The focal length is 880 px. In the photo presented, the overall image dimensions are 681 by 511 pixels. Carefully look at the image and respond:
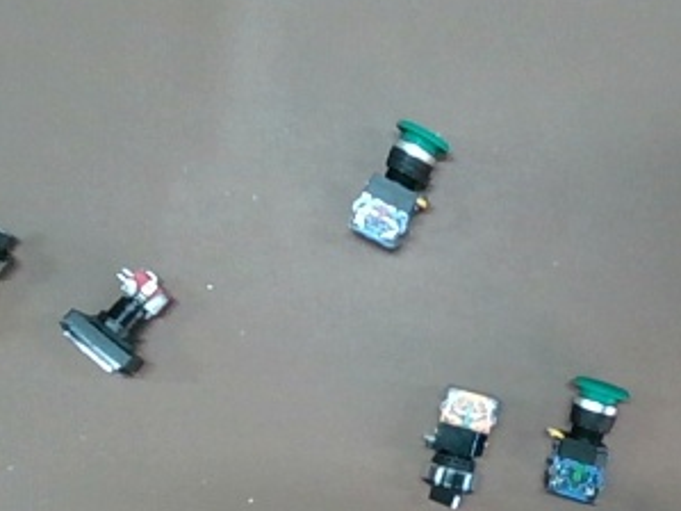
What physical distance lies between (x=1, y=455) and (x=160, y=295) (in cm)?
15.5

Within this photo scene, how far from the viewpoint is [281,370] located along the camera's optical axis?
0.59 meters

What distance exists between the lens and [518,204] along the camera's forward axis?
0.58 meters

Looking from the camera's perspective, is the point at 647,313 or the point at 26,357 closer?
the point at 647,313

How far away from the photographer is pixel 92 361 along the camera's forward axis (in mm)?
603

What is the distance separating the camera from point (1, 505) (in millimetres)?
601

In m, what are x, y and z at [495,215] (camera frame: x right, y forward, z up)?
(0.103, 0.582, 0.026)

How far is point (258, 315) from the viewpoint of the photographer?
594 mm

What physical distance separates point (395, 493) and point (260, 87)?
0.28 meters

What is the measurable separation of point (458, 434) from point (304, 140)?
218mm

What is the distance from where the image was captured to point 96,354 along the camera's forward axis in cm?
57.7

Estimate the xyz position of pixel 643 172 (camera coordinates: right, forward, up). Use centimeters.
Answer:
(20.0, 57.4, 5.5)

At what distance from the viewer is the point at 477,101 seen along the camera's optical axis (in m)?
0.59

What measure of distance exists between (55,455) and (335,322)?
0.21 meters

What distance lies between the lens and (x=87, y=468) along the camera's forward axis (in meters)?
0.60

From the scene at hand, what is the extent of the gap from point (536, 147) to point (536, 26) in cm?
7.9

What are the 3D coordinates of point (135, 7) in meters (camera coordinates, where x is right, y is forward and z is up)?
(-0.132, 0.619, 0.159)

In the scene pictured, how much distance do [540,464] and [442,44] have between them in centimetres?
28.4

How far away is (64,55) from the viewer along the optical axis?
0.62 meters
